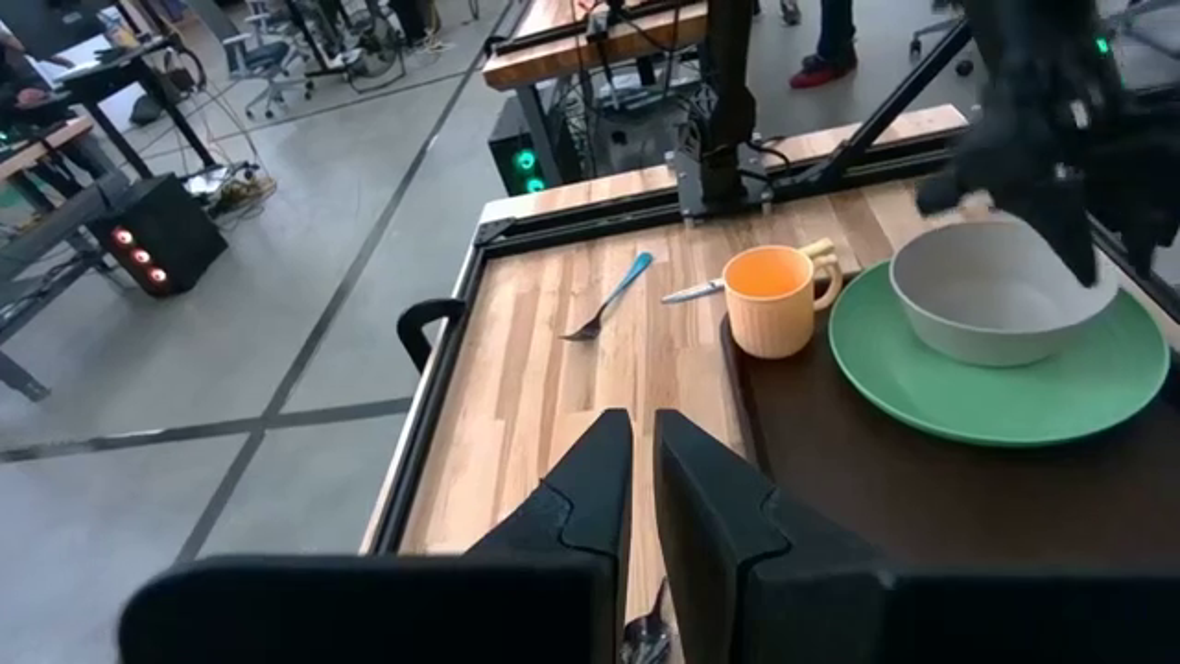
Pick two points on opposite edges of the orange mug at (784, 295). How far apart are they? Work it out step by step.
Physical size ≈ 11.1 cm
Edge pixels: (778, 246), (793, 353)
Apparent size = √((793 - 778)² + (353 - 246)²) = 108 px
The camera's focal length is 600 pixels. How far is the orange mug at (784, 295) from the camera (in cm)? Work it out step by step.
Depth = focal length · physical size / apparent size = 600 · 11.1 / 108 = 61.7 cm
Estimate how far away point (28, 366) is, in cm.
299.2
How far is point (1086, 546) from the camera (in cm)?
42.0
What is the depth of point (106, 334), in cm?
305.8
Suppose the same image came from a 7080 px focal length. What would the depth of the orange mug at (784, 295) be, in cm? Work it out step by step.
Depth = focal length · physical size / apparent size = 7080 · 11.1 / 108 = 727.7 cm
